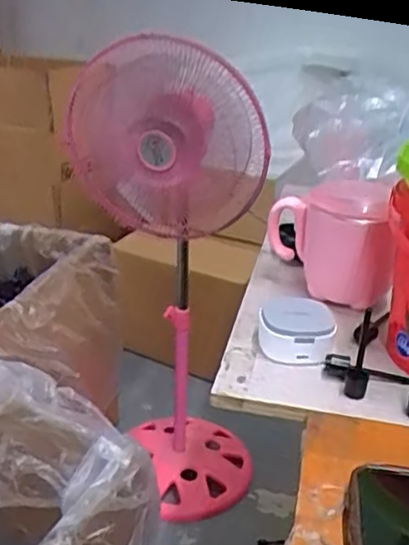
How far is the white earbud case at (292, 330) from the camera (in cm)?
48.5
